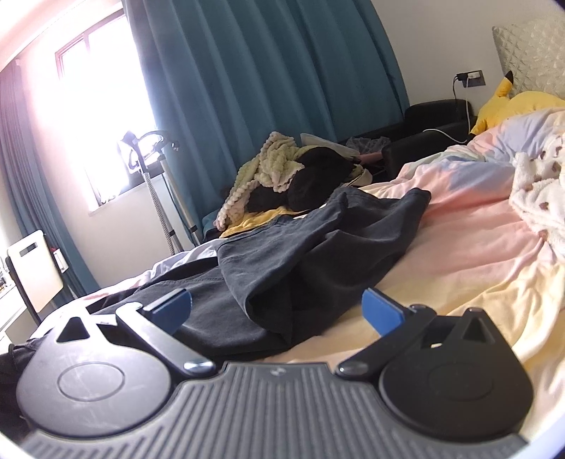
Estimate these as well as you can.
Nearer to camera: the rumpled dark garment located at [300, 257], or the teal curtain located at [265, 70]?
[A] the rumpled dark garment
[B] the teal curtain
Answer:
A
The spot at pixel [337, 9] or the spot at pixel [354, 198]: which one is nearer the camera?
[A] the spot at pixel [337, 9]
[B] the spot at pixel [354, 198]
Answer:
B
How far is the spot at pixel [436, 43] from me, looking through this camera?
[A] 2.21 m
[B] 1.04 m
[C] 4.71 m
[D] 10.02 m
Answer:
B
Guess how far the spot at pixel [429, 82] is from the lens.
[A] 4.90 m
[B] 1.29 m
[C] 2.52 m
Answer:
B
How long would a straight line from the teal curtain located at [265, 70] to the spot at pixel [205, 222] be?
[A] 0.46 m
[B] 0.97 m
Answer:
B
From where this photo was taken, how far away is the spot at pixel [205, 222]?
[A] 1.46 m
[B] 5.70 m
[C] 2.89 m
[D] 11.25 m
Answer:
A
